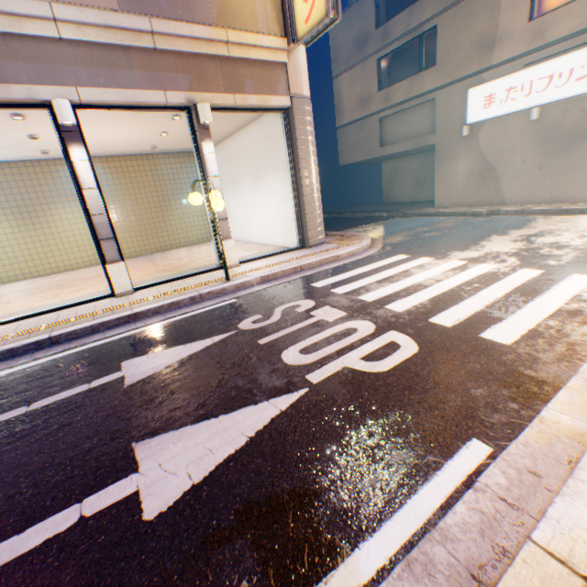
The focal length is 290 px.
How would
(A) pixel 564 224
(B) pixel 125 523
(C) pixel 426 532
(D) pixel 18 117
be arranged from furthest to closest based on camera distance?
(A) pixel 564 224 → (D) pixel 18 117 → (B) pixel 125 523 → (C) pixel 426 532

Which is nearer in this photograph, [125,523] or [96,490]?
[125,523]

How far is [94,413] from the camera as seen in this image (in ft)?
11.0

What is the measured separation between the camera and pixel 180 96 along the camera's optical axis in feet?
23.3

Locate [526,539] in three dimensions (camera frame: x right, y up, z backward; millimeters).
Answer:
(1197, -1268, -1511)

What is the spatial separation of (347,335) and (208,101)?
6992mm

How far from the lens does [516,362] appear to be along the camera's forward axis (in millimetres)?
3174

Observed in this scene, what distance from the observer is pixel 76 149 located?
6305 millimetres

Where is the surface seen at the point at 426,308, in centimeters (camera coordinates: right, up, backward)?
(216, -25, -476)

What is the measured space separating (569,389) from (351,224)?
14.5m

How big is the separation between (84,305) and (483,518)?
810cm

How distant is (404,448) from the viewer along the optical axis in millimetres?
2354

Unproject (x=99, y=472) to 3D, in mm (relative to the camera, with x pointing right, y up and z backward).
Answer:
(-1679, -1552, -2541)

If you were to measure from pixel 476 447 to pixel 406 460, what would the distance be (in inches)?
22.1

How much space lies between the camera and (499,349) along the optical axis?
3436mm

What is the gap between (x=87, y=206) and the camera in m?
6.75

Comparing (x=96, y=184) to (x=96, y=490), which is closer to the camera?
(x=96, y=490)

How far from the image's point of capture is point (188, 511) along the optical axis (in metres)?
2.11

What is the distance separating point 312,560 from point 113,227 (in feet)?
25.1

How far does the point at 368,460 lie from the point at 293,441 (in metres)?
0.65

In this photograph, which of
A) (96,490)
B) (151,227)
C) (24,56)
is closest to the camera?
(96,490)

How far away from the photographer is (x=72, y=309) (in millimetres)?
6805
